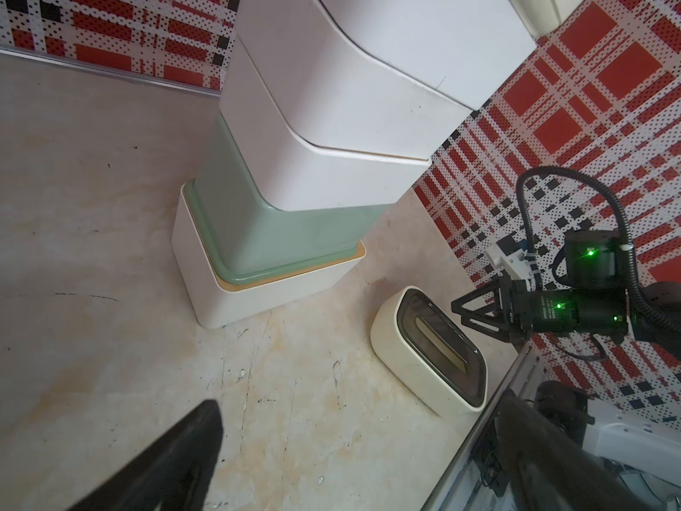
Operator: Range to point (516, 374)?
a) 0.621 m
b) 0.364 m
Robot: a
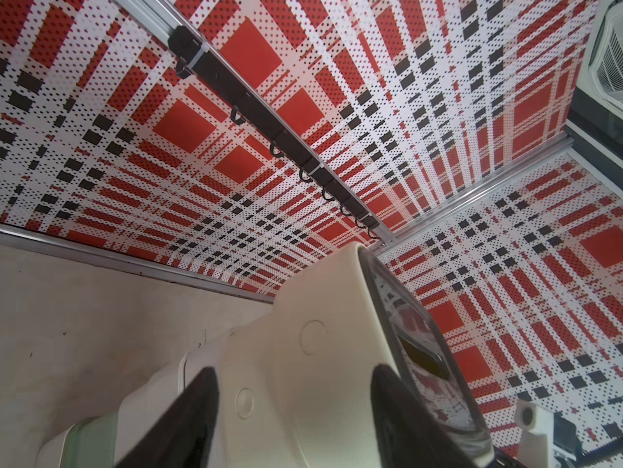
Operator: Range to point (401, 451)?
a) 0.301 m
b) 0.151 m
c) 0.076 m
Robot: c
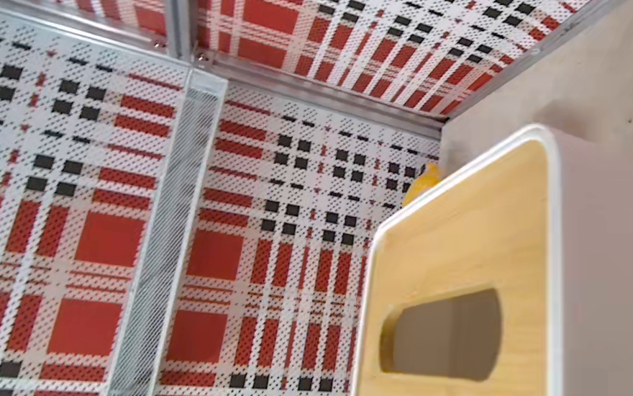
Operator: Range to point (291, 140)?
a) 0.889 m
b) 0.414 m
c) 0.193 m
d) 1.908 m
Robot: a
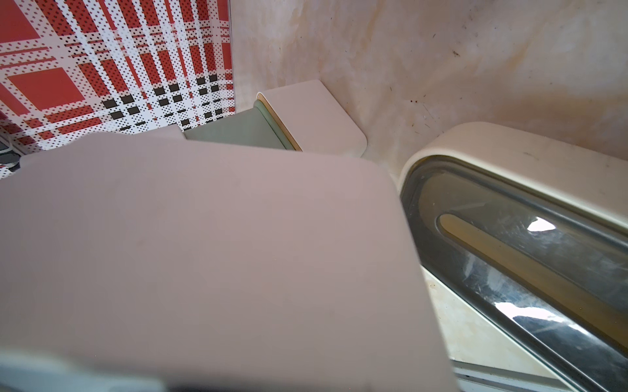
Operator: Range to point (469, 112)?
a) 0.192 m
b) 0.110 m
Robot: a
